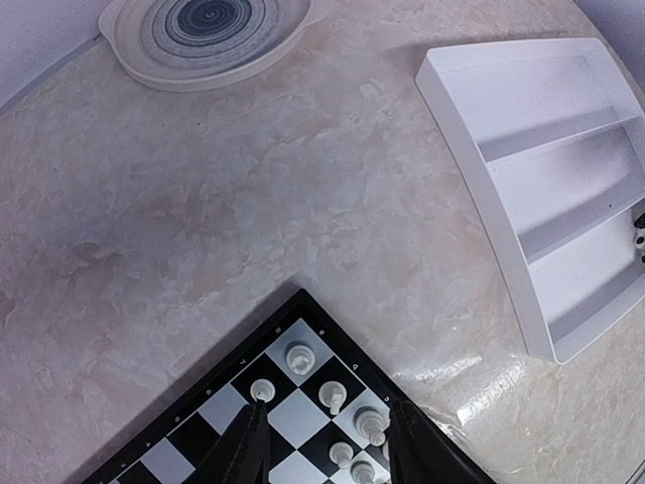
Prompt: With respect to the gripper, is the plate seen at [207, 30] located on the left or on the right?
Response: The answer is left.

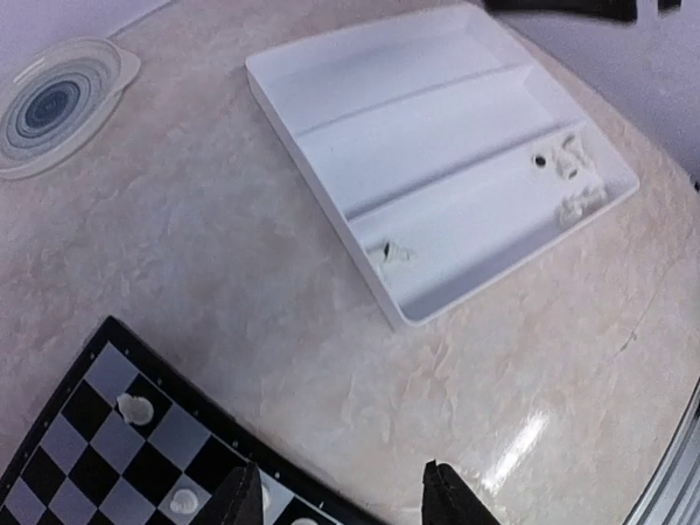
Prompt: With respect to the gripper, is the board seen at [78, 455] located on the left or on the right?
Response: The answer is left.

